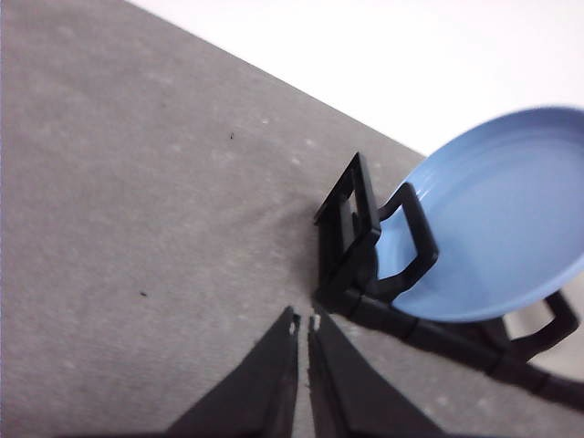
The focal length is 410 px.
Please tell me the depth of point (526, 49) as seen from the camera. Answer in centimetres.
It's about 65.3 cm away.
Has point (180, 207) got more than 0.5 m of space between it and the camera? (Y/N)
N
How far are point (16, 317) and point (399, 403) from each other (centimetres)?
approx 20.0 cm
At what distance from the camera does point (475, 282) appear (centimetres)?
30.1 cm.
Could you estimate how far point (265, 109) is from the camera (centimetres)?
The camera is 56.6 cm from point (265, 109).
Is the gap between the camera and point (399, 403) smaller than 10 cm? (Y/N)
Y
